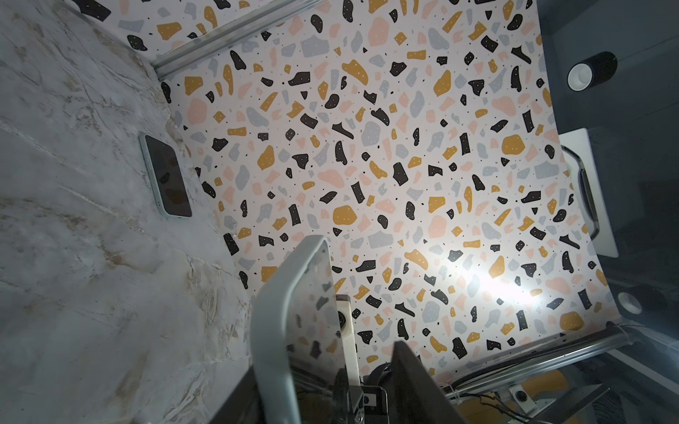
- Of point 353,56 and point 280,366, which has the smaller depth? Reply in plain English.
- Going with point 280,366.
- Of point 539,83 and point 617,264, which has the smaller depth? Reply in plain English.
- Going with point 539,83.
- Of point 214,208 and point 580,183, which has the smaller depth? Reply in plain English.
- Going with point 214,208.
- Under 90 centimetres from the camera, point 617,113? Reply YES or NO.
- NO.
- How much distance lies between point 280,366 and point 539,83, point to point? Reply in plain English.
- Looks like 89.5 centimetres.
